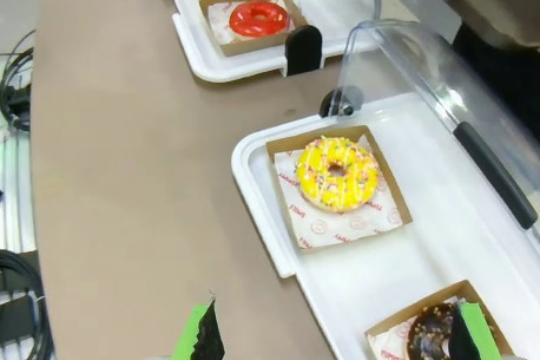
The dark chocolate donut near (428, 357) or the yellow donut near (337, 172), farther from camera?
yellow donut
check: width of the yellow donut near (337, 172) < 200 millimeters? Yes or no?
Yes
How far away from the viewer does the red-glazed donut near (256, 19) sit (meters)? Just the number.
0.61
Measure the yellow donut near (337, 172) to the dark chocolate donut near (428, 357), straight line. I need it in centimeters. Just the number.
22
